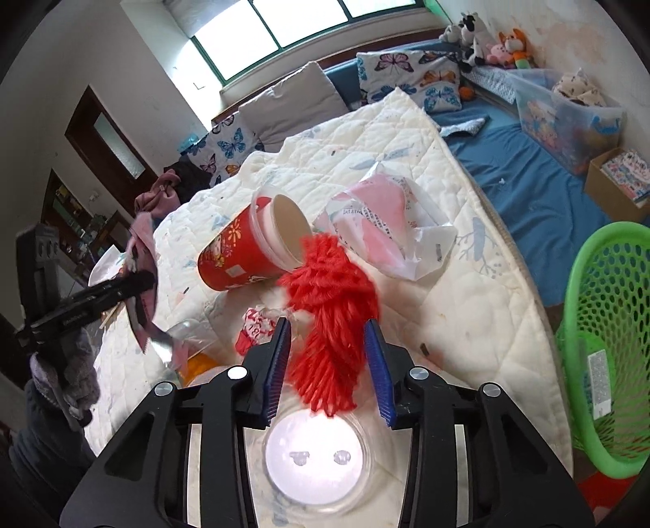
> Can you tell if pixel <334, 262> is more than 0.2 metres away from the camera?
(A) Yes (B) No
B
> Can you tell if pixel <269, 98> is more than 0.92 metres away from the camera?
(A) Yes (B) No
A
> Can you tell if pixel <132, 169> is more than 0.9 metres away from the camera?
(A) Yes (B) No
A
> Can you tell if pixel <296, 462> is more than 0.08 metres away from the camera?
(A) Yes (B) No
A
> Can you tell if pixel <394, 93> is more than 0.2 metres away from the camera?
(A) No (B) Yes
B
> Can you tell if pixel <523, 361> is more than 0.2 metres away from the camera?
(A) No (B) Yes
A
